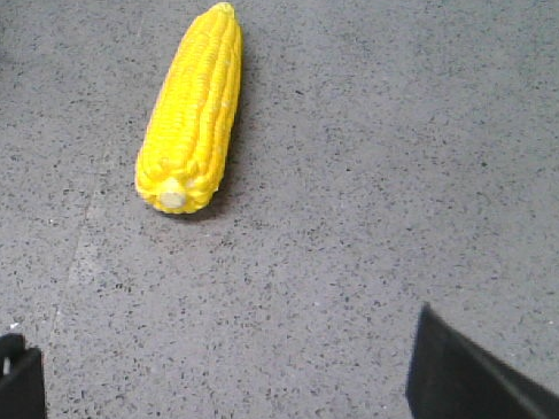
Input: Check the distance from my fingertips to the yellow corn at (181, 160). Reply in plain English.
Output: From the end effector fingertips to the yellow corn it is 189 mm.
